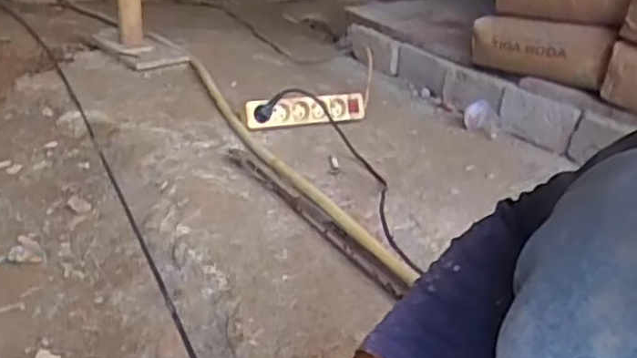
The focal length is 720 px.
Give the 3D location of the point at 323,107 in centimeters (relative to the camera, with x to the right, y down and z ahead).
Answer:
(1.1, -15.0, 149.6)

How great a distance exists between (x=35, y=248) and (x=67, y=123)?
0.43 m

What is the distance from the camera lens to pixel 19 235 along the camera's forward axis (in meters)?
1.12

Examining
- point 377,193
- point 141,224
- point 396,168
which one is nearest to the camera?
point 141,224

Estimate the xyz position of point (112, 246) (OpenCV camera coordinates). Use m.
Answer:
(-0.310, 0.101, 1.064)

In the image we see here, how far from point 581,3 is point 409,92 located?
46.8 cm

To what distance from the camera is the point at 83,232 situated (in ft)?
3.69

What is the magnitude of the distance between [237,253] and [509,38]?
2.873ft

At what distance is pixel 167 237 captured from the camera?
1045 millimetres

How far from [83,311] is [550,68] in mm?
1039

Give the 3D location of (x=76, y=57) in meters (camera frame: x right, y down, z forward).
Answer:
(-0.639, -0.320, 1.861)

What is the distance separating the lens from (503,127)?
1535 millimetres

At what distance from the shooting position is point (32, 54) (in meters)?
1.97

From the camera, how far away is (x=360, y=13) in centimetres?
199.3

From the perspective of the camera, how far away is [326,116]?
4.932 feet

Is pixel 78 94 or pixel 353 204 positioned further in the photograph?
pixel 78 94

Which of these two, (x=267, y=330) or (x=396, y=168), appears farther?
(x=396, y=168)

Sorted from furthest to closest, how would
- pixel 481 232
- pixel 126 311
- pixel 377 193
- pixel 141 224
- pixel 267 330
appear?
pixel 377 193 > pixel 141 224 > pixel 126 311 > pixel 267 330 > pixel 481 232

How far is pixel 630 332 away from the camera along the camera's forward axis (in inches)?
8.72

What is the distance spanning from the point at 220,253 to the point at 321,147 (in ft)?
1.54

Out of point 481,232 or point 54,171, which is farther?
point 54,171

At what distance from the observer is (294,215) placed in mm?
1122

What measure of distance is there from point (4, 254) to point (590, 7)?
1.15 m
